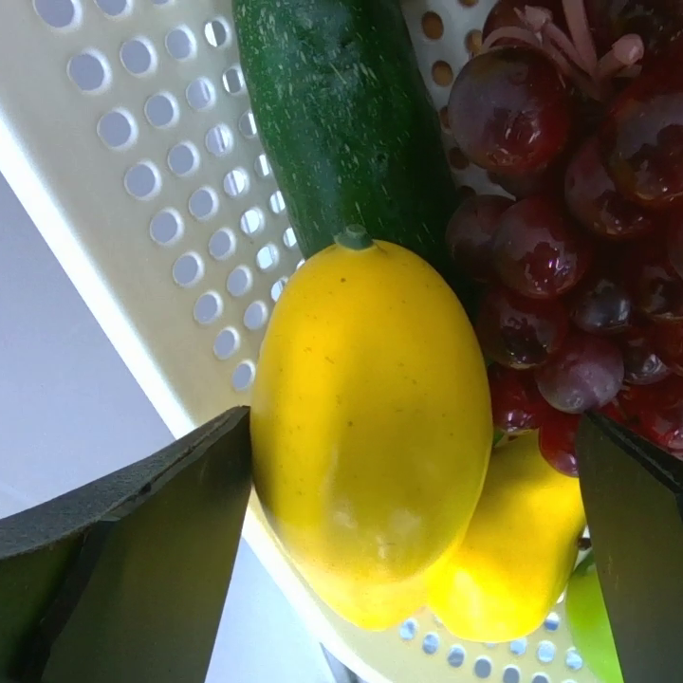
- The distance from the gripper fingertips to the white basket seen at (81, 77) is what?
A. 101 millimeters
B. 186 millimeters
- A
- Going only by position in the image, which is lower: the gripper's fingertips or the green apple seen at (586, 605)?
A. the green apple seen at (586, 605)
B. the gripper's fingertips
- A
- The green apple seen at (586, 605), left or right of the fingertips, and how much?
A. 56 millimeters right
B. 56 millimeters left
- A
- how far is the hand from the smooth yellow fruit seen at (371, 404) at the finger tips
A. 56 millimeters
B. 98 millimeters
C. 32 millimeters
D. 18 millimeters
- C
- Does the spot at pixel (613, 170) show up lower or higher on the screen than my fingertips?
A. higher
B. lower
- A
